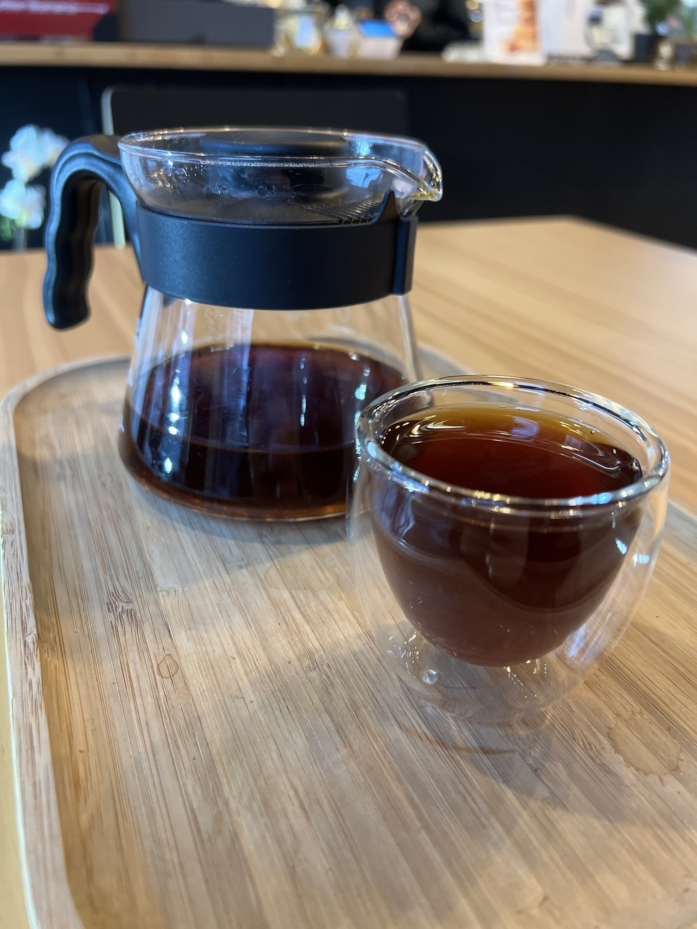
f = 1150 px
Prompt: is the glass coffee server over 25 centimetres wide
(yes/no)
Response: no

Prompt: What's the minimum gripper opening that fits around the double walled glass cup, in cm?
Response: 8.7

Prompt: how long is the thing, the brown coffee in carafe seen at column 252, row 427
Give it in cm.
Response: 9.6

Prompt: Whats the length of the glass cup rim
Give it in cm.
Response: 8.2

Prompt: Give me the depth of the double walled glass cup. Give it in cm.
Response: 29.0

